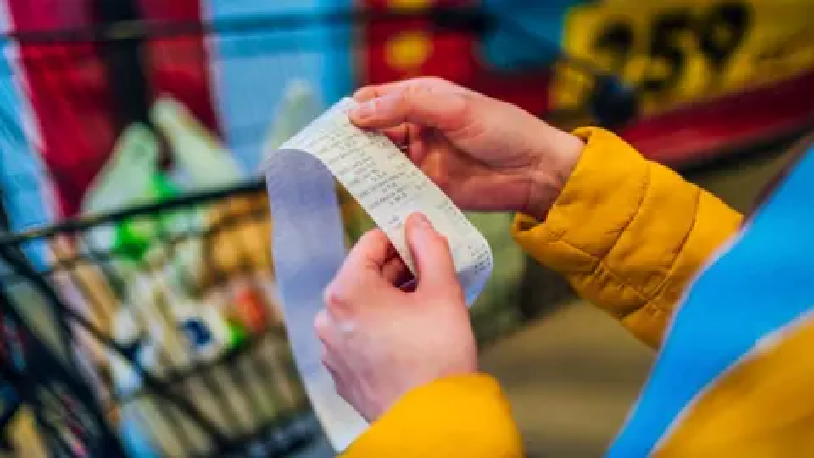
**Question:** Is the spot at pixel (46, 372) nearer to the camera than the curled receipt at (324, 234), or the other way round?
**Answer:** the curled receipt at (324, 234)

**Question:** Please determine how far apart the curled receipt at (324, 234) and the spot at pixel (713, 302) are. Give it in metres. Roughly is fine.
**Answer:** 0.31 metres

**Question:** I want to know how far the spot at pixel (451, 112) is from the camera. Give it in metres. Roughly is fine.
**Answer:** 0.76 metres

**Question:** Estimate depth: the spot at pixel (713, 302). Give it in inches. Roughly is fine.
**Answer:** 21 inches

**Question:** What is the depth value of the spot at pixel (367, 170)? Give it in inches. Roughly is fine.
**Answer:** 29 inches

